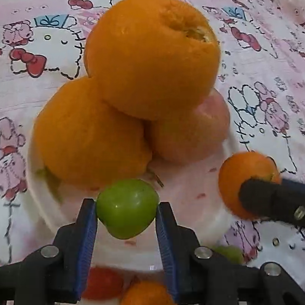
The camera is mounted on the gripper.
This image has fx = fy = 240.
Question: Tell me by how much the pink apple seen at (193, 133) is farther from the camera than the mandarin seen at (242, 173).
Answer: ~45 millimetres

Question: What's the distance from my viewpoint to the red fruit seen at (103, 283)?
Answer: ~150 millimetres

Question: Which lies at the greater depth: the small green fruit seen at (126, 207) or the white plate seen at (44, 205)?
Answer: the white plate

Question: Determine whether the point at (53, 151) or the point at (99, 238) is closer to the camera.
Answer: the point at (53, 151)

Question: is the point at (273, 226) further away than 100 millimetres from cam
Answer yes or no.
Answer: yes

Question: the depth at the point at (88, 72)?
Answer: ~136 millimetres

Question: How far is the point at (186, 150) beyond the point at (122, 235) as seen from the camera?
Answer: ~74 millimetres

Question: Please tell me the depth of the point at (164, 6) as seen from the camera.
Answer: ~108 millimetres

